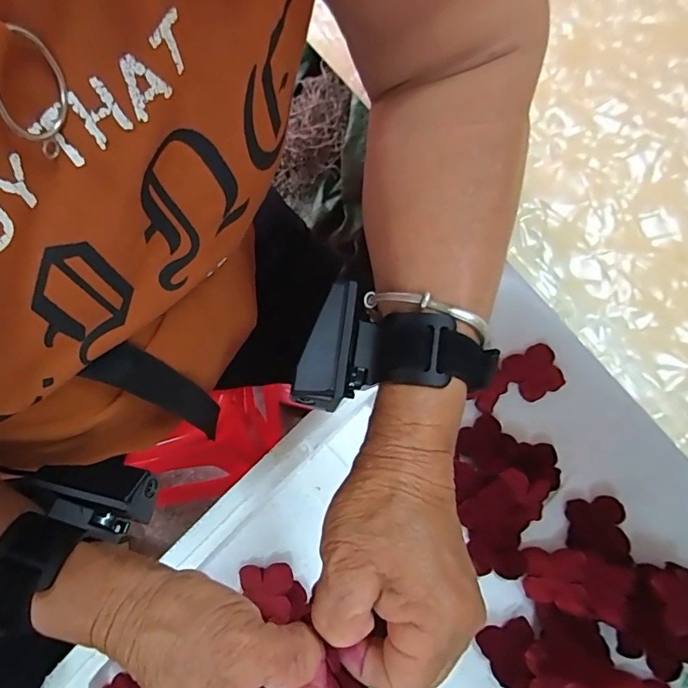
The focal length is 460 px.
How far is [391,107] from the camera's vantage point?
0.789ft

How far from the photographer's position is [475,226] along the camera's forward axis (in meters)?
0.233

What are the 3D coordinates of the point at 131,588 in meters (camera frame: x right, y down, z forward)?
(-0.100, 0.114, 0.195)

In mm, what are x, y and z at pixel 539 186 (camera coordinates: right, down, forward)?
(112, -92, 300)

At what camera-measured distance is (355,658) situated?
20.4 centimetres

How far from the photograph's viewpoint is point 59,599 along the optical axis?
18.5cm

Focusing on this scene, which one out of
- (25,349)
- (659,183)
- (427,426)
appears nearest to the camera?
(25,349)

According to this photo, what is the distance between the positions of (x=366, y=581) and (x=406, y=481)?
0.150ft

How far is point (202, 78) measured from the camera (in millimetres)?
161

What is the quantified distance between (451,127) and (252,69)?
0.097 metres

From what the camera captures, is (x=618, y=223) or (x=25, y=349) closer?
(x=25, y=349)

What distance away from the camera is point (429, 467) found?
216 mm

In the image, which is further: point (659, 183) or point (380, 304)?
point (659, 183)

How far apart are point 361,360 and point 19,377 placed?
0.159m

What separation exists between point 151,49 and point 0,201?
67mm

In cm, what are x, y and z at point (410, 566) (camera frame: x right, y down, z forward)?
(2.5, 9.1, 18.8)

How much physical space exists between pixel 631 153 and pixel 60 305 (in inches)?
12.95

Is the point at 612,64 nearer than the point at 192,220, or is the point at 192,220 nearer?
the point at 192,220

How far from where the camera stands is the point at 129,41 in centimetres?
13.4

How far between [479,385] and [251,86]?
0.551 feet

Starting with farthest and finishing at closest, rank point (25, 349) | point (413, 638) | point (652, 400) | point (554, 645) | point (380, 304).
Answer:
1. point (554, 645)
2. point (652, 400)
3. point (380, 304)
4. point (413, 638)
5. point (25, 349)

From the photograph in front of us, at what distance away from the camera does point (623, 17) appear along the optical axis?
33.3cm

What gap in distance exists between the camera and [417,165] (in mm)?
231
